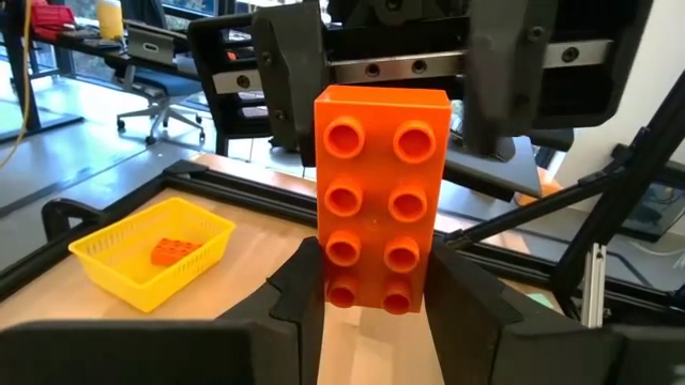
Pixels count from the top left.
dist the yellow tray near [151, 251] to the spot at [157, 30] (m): 1.7
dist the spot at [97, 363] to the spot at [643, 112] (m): 3.5
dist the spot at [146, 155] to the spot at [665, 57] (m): 3.8
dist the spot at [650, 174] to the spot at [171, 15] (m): 3.8
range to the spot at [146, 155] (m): 2.6
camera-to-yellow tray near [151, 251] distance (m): 0.5
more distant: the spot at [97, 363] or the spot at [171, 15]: spot at [171, 15]
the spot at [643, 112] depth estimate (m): 2.6
